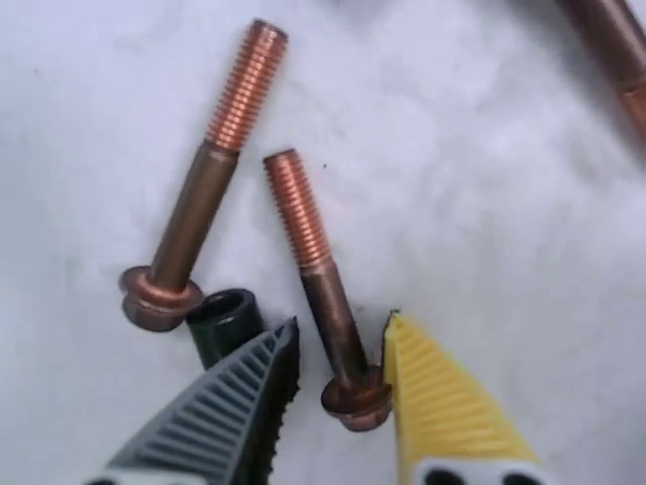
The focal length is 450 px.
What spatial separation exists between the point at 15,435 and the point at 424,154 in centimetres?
16.8

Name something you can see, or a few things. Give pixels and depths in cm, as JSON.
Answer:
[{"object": "copper bolt", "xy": [317, 273], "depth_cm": 12.1}, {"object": "black sleeve", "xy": [224, 318], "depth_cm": 12.3}]

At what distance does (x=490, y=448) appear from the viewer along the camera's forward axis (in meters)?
0.08

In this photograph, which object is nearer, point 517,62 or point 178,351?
point 517,62

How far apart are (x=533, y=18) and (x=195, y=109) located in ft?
0.27

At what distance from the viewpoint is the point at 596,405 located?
0.14 metres

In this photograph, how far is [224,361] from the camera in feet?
0.35

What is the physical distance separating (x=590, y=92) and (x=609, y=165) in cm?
1.9

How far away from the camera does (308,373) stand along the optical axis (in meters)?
0.14

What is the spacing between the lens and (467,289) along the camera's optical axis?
5.17 inches

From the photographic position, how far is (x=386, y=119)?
4.50 inches

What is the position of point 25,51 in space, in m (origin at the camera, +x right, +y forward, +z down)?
(-0.073, 0.111, -0.047)

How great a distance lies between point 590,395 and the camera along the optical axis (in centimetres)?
14.3

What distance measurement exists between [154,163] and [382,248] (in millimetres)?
65

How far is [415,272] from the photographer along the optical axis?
13.0cm

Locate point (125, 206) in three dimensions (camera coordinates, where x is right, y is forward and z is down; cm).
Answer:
(-5.5, 12.6, -1.0)
